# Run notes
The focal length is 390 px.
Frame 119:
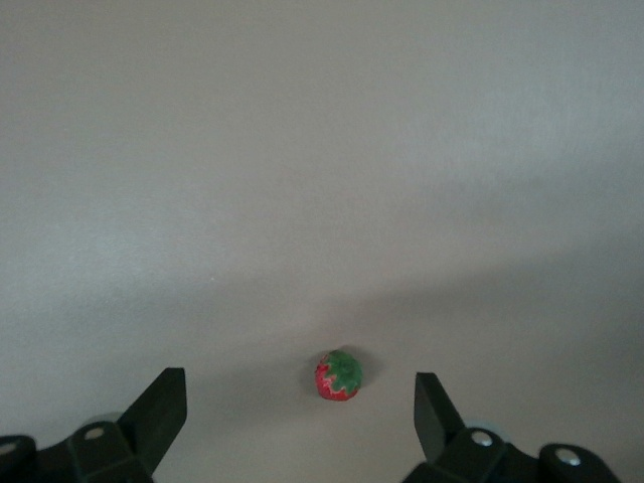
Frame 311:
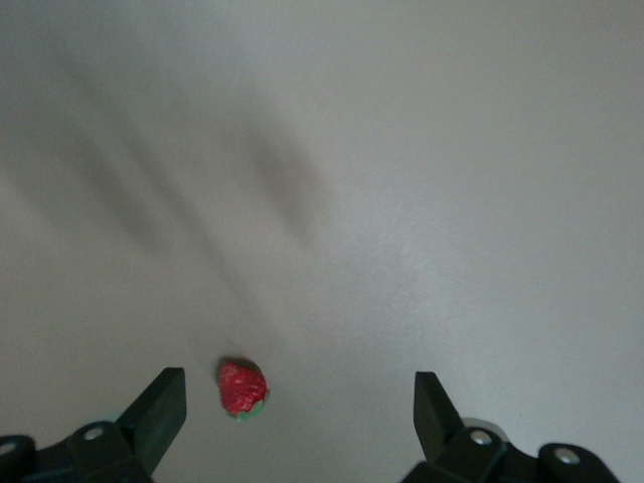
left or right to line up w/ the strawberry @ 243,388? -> With the gripper as reference, the strawberry @ 243,388 sits to the left.
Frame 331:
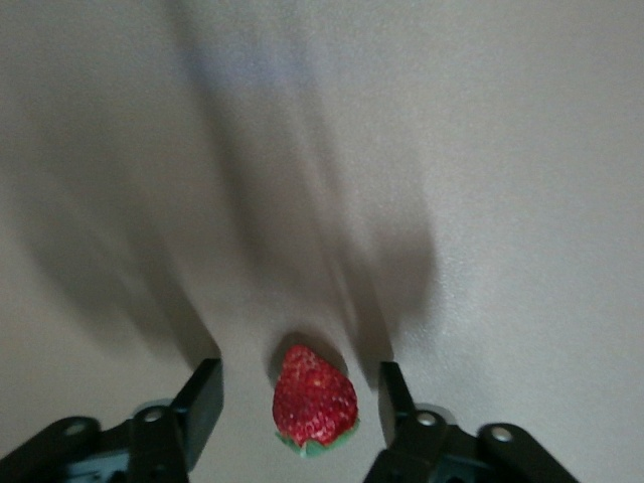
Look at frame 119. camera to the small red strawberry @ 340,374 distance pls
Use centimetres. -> The depth at the small red strawberry @ 340,374 is 24.9 centimeters.
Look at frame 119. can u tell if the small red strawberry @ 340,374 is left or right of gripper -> With the gripper as reference, the small red strawberry @ 340,374 sits to the right.
